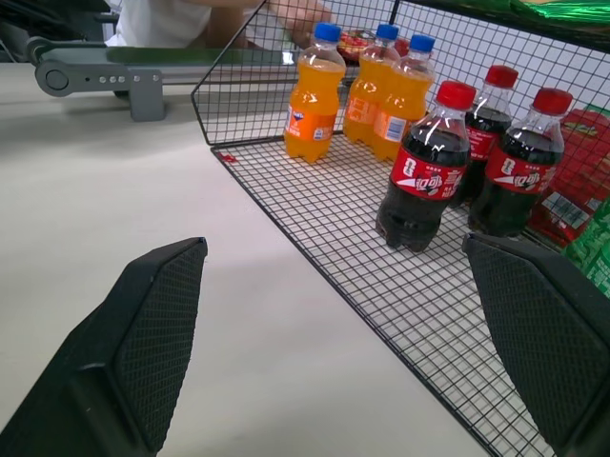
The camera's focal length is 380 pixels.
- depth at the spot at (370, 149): 0.546 m
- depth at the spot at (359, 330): 0.286 m
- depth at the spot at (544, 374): 0.070 m
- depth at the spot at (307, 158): 0.482 m
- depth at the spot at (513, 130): 0.360 m
